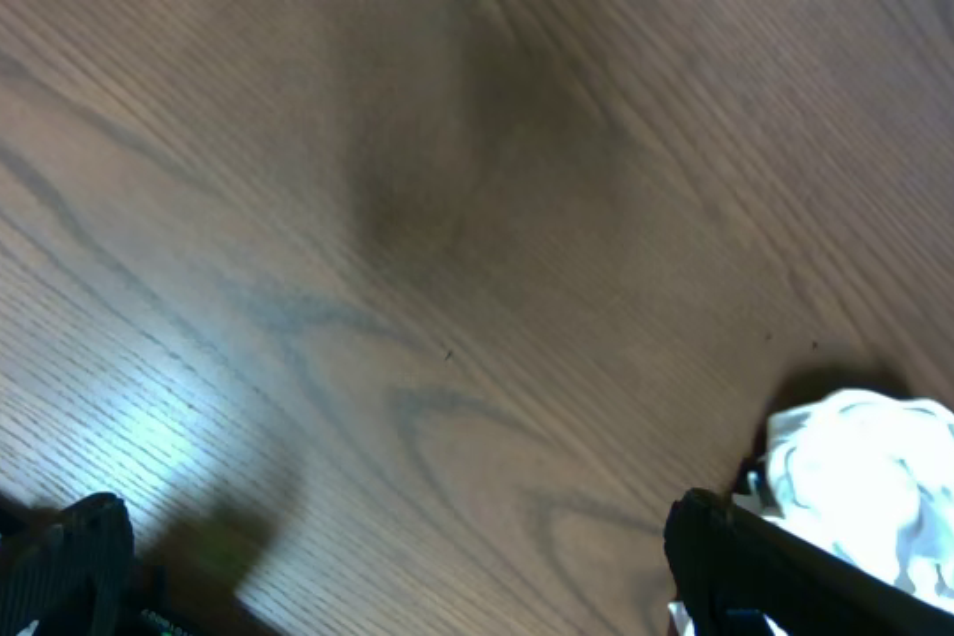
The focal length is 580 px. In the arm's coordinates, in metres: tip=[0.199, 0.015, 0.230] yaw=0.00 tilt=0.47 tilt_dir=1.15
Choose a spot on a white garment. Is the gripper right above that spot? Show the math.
White garment: pixel (863, 447)
Where the gripper would land: (315, 363)
Error right in the image ≈ 0.346 m
Error up in the image ≈ -0.055 m
Image right, in the arm's axes = (cos(yaw), sin(yaw)) = (cos(0.00), sin(0.00)) = (1.000, 0.000)
Image up, in the arm's axes = (-sin(yaw), cos(yaw)) = (0.000, 1.000)
Move = error right · image right + error up · image up = 0.346 · (1.000, 0.000) + (-0.055) · (0.000, 1.000) = (0.346, -0.055) m
New position = tip + move = (0.199, 0.015) + (0.346, -0.055) = (0.545, -0.040) m
Distance to move = √(0.346² + (-0.055)²) = 0.350 m
Lined up (within 0.02 m)? 0.350 ≥ 0.02, so no
